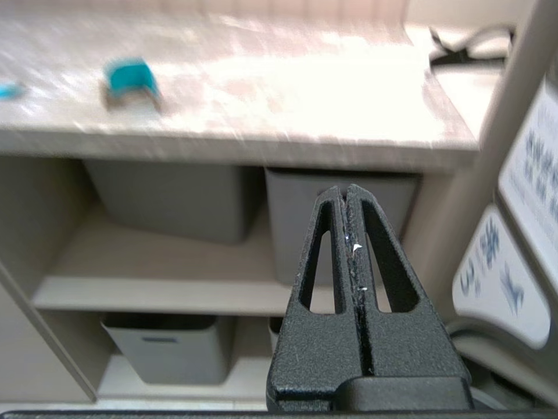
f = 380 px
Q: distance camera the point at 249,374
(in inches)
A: 42 in.
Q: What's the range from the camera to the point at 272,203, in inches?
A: 25 in.
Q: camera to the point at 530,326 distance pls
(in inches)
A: 12 in.
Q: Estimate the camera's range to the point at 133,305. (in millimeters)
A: 770 mm.
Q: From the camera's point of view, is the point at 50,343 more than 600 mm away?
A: Yes.
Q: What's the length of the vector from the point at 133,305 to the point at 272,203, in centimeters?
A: 37 cm.
